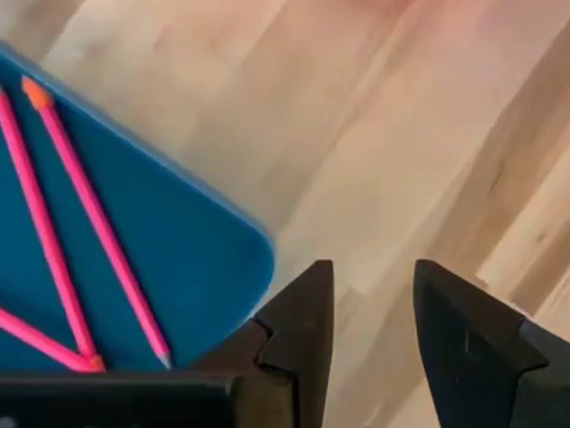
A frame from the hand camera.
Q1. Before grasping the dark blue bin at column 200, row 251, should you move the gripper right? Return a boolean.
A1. false

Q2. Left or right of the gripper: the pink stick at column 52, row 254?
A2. I'd say left.

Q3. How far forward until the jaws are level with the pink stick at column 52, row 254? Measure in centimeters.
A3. 12.8cm.

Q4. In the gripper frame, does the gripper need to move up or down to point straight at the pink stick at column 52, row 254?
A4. You'd move down.

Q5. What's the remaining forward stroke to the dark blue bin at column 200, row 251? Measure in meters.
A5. Roughly 0.136m.

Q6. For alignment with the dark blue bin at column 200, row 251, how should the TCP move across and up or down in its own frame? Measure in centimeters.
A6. Move 8.9cm to the left and 5.7cm down.

